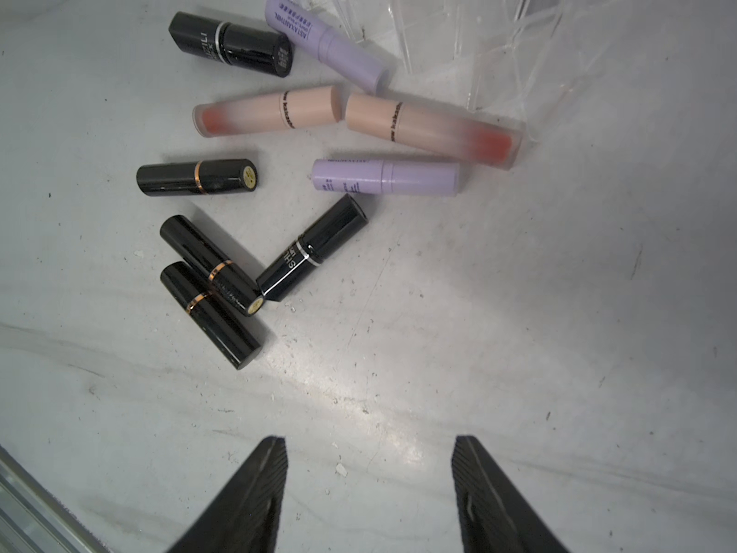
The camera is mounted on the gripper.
Q: Which is nearest the camera out of the spot at (334, 91) and the spot at (152, 111)?
A: The spot at (334, 91)
Q: Which is nearest the camera out of the spot at (67, 127) and the spot at (351, 446)?
A: The spot at (351, 446)
Q: Is the spot at (29, 444) in front of the spot at (663, 21), as seen from the camera? True or false?
A: False
Q: what depth is the spot at (257, 204) at
Measure in m. Roughly is fine.
A: 0.20 m
